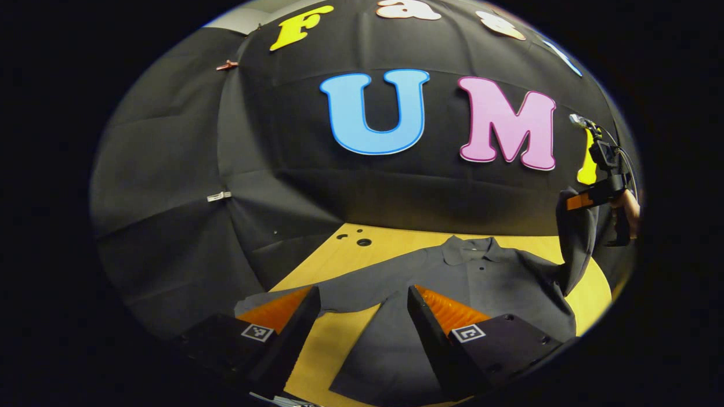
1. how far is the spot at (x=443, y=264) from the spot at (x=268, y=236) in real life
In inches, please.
26.3 inches
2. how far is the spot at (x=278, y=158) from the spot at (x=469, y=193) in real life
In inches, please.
28.3 inches
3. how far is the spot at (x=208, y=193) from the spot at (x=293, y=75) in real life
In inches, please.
22.8 inches
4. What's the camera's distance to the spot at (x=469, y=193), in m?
0.529 meters
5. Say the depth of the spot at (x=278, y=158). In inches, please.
26.5 inches
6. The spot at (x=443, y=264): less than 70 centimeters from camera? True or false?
true
